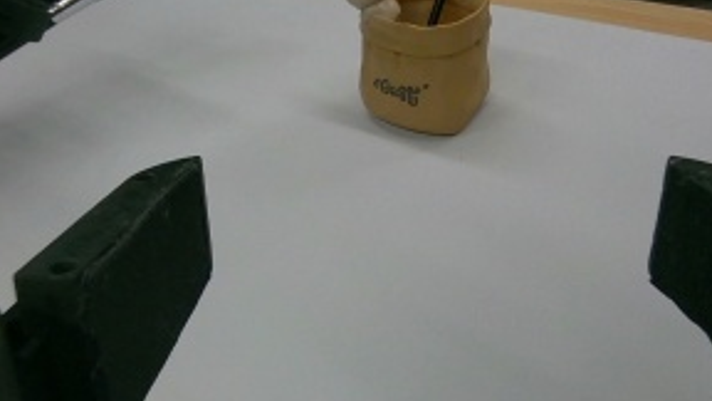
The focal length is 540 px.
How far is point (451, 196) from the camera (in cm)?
29.8
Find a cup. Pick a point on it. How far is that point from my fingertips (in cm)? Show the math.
Where the fingertips would meet: pixel (423, 189), depth ≈ 11.2 cm
Cup: pixel (423, 63), depth ≈ 30.5 cm
Forward = object depth − fingertip depth = 30.5 − 11.2 = 19.3 cm
Right of the fingertips ≈ 1.6 cm
Down from the fingertips ≈ -5.7 cm
Distance = √(forward² + right² + down²) = √(19.3² + 1.6² + (-5.7)²) = 20.2 cm
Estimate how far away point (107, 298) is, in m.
0.065
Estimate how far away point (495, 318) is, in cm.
23.6
